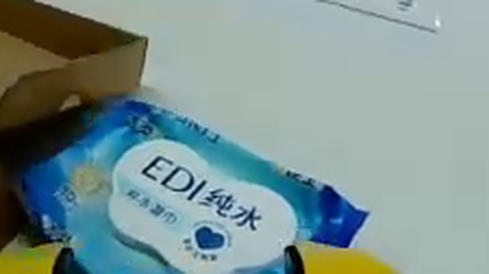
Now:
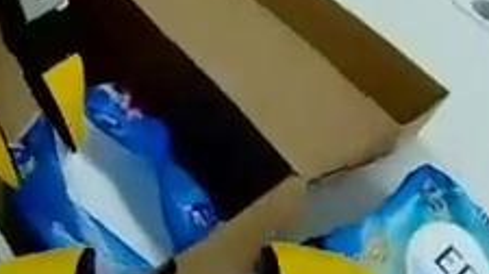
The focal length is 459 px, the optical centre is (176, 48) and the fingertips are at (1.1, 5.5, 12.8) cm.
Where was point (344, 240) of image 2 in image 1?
[48, 176]
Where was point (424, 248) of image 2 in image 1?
[130, 165]
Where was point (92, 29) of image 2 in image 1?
out of view
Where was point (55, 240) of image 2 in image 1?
out of view
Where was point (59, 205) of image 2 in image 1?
out of view
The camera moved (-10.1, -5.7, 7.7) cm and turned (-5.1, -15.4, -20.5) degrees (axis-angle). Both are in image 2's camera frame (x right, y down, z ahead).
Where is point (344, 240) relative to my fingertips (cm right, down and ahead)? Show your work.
In image 1: (48, 176)
Lens distortion: too large to triangulate
Depth: about 19.2 cm
Right of the camera: about 7.9 cm
Down from the camera: about 9.0 cm
Offset = (right, down, depth) - fingertips = (7.9, 9.0, 19.2) - (1.1, 5.5, 12.8) = (6.8, 3.5, 6.4) cm
If I closed now, would that point be between the fingertips? no
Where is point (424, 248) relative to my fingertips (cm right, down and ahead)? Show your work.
In image 1: (130, 165)
Lens distortion: too large to triangulate
Depth: about 19.3 cm
Right of the camera: about 12.7 cm
Down from the camera: about 10.3 cm
Offset = (right, down, depth) - fingertips = (12.7, 10.3, 19.3) - (1.1, 5.5, 12.8) = (11.6, 4.8, 6.5) cm
If I closed now, would that point be between the fingertips? no
